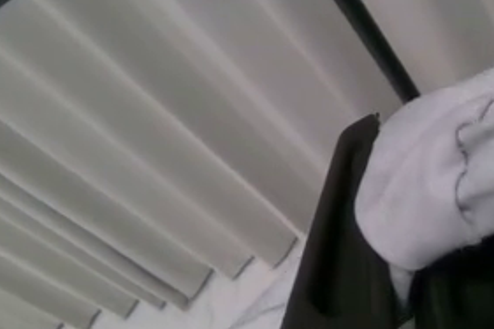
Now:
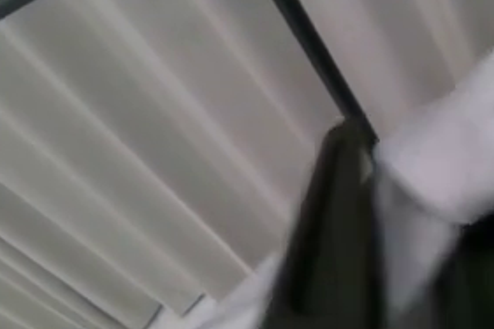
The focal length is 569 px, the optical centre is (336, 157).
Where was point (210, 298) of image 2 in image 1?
[260, 260]
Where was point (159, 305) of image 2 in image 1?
[210, 269]
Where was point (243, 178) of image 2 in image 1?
[284, 141]
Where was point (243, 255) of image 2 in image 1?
[291, 217]
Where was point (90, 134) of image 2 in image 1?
[131, 105]
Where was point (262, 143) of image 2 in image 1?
[302, 105]
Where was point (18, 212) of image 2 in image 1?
[69, 184]
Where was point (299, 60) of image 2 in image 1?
[335, 17]
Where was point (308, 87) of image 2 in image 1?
[345, 44]
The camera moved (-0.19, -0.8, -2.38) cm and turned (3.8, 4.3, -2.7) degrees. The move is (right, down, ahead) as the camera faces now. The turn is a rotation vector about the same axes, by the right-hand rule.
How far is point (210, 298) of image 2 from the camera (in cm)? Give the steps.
Same point in image 1: (260, 260)
Lens distortion: small
Without the rotation = (260, 260) rotated by (-3.8, -4.3, 2.7) degrees = (209, 296)
Shift in y = 296 - 298 = -2 px, too small to triangulate
Depth by eye ≈ 170.5 cm
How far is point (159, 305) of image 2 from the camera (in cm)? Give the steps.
Same point in image 1: (210, 269)
Lens distortion: small
Without the rotation = (210, 269) rotated by (-3.8, -4.3, 2.7) degrees = (156, 304)
Shift in x = 156 - 159 = -3 px, too small to triangulate
Depth by eye ≈ 176.9 cm
